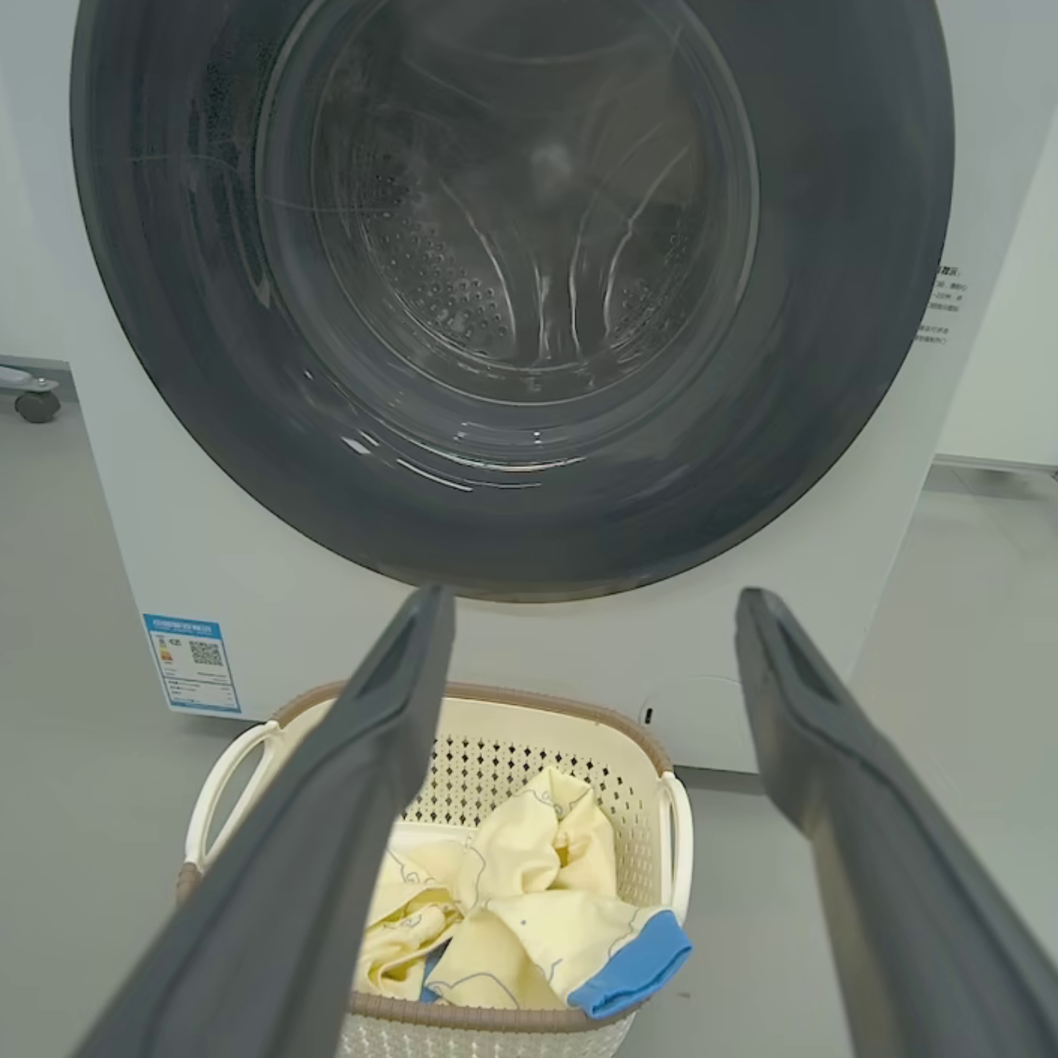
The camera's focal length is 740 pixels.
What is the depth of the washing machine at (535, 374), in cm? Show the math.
Real size ≈ 57.8 cm
Opposite edges: (75, 374), (958, 374)
Size in pixels = 958 − 75 = 883 px
Depth = focal length × real size / size in pixels = 740 × 57.8 / 883 = 48.4 cm
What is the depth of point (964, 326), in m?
0.447
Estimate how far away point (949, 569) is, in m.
1.049
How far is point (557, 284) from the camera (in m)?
0.493
